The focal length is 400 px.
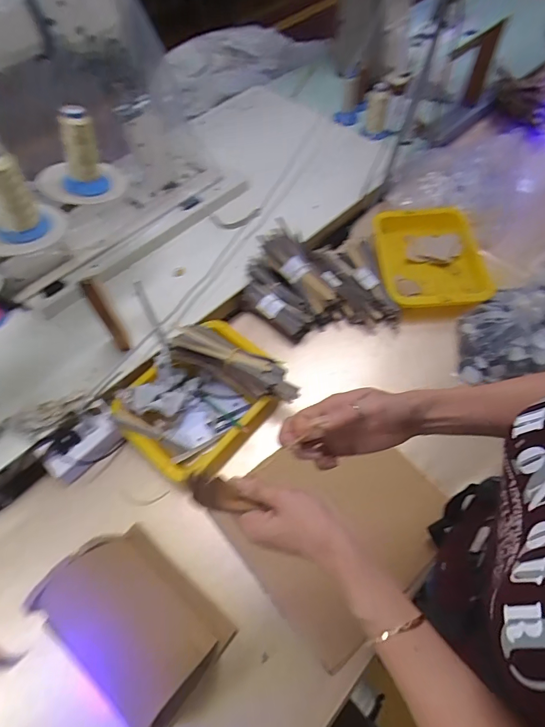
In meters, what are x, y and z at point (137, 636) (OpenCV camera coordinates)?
(-0.156, 0.316, 0.468)

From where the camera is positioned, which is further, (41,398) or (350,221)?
(350,221)

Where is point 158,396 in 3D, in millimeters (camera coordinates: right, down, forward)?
(-191, 55, 680)

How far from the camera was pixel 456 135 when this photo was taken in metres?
1.00

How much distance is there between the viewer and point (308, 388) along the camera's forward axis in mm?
700

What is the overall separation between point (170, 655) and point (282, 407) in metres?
0.37

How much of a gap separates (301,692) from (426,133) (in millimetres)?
1115

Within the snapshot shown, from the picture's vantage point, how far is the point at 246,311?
0.80 m

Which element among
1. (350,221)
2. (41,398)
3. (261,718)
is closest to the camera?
(261,718)

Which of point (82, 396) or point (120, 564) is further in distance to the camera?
point (82, 396)

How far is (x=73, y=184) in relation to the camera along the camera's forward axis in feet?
2.02

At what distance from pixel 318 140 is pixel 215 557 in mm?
886

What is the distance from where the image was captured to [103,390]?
706 millimetres

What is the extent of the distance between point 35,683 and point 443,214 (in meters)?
1.05

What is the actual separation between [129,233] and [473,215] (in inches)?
28.58

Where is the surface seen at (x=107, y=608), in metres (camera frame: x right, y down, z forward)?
(-0.193, 0.288, 0.475)

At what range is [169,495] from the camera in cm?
63.2

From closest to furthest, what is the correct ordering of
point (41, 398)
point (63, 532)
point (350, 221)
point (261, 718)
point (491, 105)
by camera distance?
point (261, 718) < point (63, 532) < point (41, 398) < point (350, 221) < point (491, 105)

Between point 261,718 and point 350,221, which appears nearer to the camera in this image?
point 261,718

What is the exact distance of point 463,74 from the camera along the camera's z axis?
0.99 meters

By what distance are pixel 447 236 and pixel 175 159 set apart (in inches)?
25.54

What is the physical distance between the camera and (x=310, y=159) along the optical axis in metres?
0.91

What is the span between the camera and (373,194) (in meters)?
0.91
